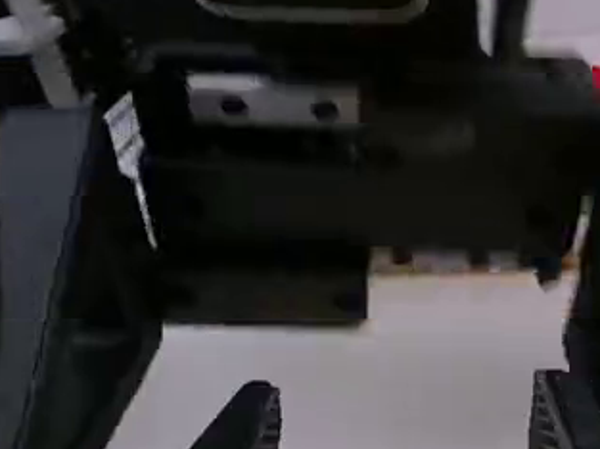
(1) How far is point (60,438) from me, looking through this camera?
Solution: about 14.1 centimetres
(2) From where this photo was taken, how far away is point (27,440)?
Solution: about 12.4 centimetres
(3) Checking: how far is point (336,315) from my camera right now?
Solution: about 18.4 centimetres
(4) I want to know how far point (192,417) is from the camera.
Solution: about 44.9 centimetres
